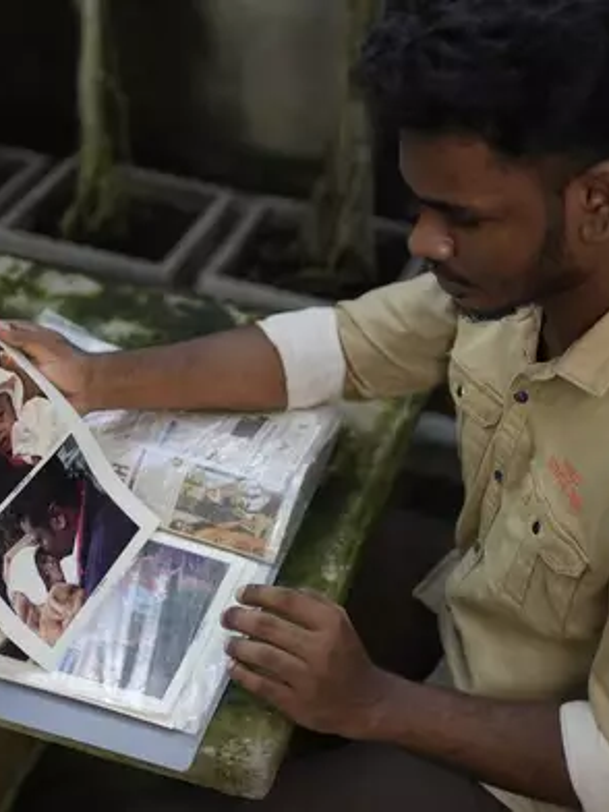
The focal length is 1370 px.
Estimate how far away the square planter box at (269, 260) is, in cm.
192.2
